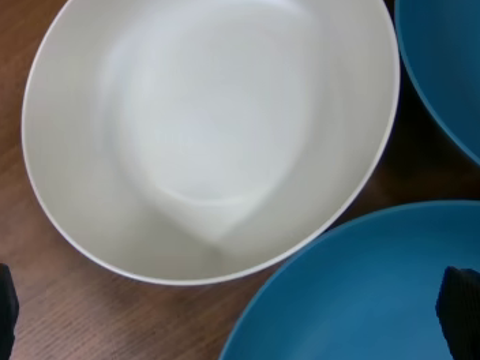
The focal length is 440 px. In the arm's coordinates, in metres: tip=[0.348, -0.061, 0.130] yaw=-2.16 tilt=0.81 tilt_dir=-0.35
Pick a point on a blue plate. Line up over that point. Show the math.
Blue plate: pixel (341, 315)
Spot straight below the gripper: (298, 287)
Gap right in the picture ≈ 0.016 m
Gap up in the picture ≈ -0.012 m
Picture right, in the arm's axes = (cos(yaw), sin(yaw)) = (cos(-2.16), sin(-2.16)) = (-0.556, -0.831)
Picture up, in the arm's axes = (-sin(yaw), cos(yaw)) = (0.831, -0.556)
Move = gap right × picture right + gap up × picture up = 0.016 × (-0.556, -0.831) + (-0.012) × (0.831, -0.556) = (-0.019, -0.007) m
New position = tip + move = (0.348, -0.061) + (-0.019, -0.007) = (0.329, -0.068) m
Length of the move = √((-0.019)² + (-0.007)²) = 0.02025 m
Lined up before moving (within 0.02 m)? 0.02025 ≥ 0.02, so no
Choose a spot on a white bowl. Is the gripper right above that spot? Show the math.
White bowl: pixel (213, 81)
Spot straight below the gripper: (298, 287)
Gap right in the picture ≈ -0.054 m
Gap up in the picture ≈ 0.122 m
Picture right, in the arm's axes = (cos(yaw), sin(yaw)) = (cos(-2.16), sin(-2.16)) = (-0.556, -0.831)
Picture up, in the arm's axes = (-sin(yaw), cos(yaw)) = (0.831, -0.556)
Move = gap right × picture right + gap up × picture up = -0.054 × (-0.556, -0.831) + 0.122 × (0.831, -0.556) = (0.131, -0.023) m
New position = tip + move = (0.348, -0.061) + (0.131, -0.023) = (0.479, -0.084) m
Length of the move = √(0.131² + (-0.023)²) = 0.133 m
Lined up (within 0.02 m)? 0.133 ≥ 0.02, so no
